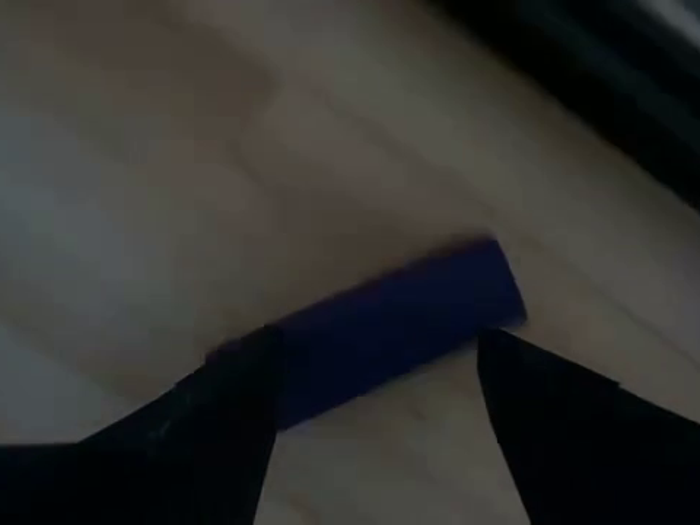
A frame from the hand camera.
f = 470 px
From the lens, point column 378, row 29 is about 4.9 inches away.
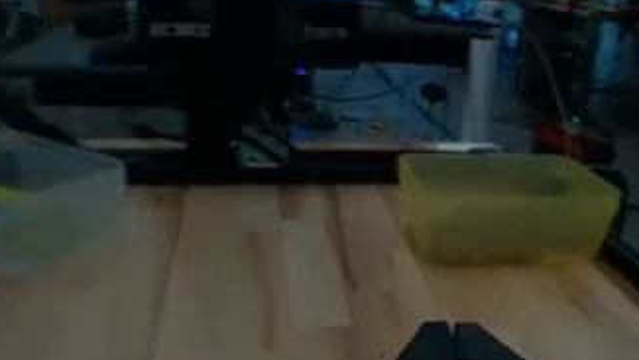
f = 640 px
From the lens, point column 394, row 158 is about 31.5 inches away.
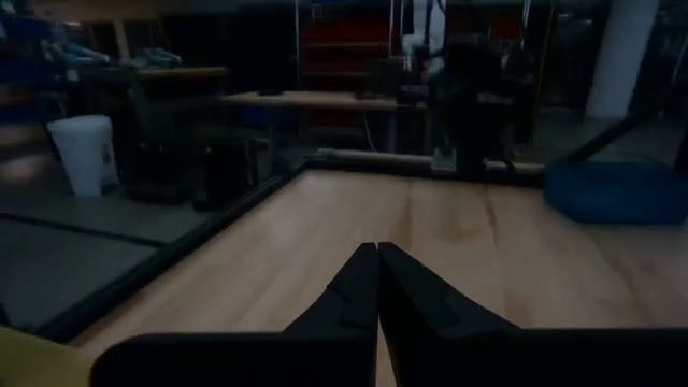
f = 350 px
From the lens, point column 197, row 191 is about 105.6 inches away.
